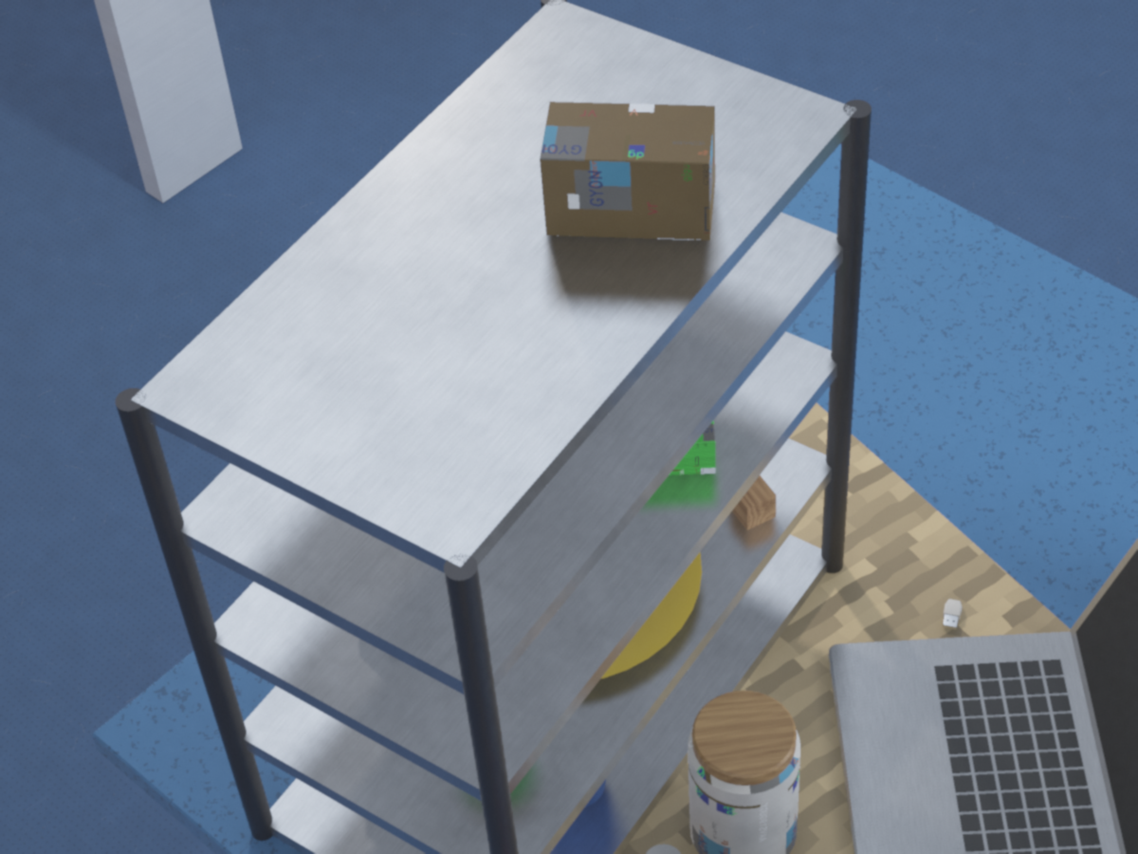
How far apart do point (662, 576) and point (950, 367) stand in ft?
2.043

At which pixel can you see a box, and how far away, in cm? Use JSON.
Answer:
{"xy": [629, 170], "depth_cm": 146.2}

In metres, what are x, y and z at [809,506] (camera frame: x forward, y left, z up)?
(1.868, -0.209, -0.069)

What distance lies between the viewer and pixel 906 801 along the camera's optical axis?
1808 millimetres

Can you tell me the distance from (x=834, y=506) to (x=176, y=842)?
4.167 ft

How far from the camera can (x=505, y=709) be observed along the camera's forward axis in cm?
156.9

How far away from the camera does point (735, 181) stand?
5.064ft

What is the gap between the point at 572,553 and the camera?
1.493 metres

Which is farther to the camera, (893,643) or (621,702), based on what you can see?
(893,643)

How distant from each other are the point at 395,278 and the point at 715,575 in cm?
45.7

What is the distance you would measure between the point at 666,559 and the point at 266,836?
44.9 centimetres

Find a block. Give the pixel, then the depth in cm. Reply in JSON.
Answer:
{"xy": [756, 505], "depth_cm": 182.0}

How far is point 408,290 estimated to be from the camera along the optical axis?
4.881 feet

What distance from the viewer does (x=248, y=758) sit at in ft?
5.724

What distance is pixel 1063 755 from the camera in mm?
1828

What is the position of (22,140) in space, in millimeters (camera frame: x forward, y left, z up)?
(3800, 968, 506)

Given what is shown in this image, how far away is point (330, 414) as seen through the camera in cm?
141.4

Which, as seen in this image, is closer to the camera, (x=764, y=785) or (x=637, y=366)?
(x=637, y=366)

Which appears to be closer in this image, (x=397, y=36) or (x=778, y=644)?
(x=778, y=644)
